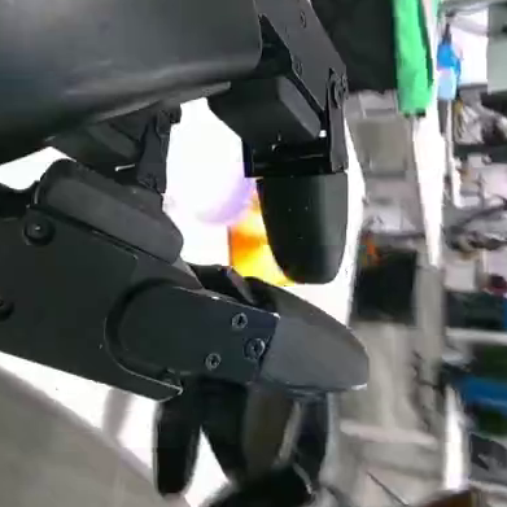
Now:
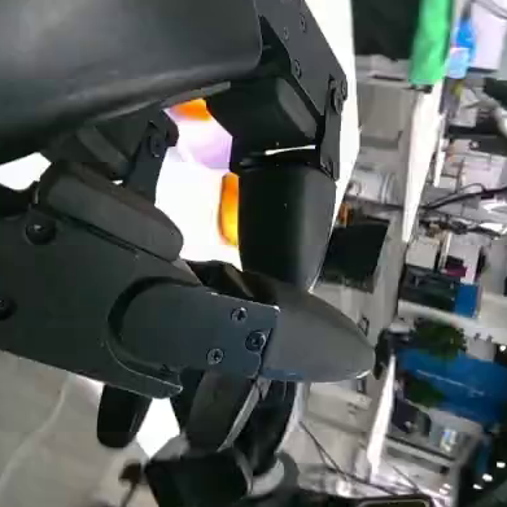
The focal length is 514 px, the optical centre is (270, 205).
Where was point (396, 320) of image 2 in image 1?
[447, 350]
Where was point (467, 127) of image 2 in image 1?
[476, 144]
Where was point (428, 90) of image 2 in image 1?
[422, 114]
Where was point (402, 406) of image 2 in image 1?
[477, 442]
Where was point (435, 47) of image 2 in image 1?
[419, 73]
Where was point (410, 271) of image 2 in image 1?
[452, 297]
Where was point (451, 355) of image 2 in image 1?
out of view
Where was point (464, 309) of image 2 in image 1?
out of view
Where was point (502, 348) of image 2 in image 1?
out of view
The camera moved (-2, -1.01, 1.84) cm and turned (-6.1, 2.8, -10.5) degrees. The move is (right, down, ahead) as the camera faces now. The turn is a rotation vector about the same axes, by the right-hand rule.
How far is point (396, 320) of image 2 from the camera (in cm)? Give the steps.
In image 1: (447, 350)
Lens distortion: small
Corrected for the turn = (447, 350) rotated by (6.1, -2.8, 10.5) degrees = (392, 317)
Shift in x = 392 − 396 = -4 px, too small to triangulate
Depth by eye ≈ 533.2 cm
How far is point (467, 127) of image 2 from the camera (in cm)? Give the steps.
In image 1: (476, 144)
Lens distortion: small
Corrected for the turn = (476, 144) rotated by (6.1, -2.8, 10.5) degrees = (463, 126)
Shift in x = 463 − 467 = -4 px, too small to triangulate
Depth by eye ≈ 249.1 cm
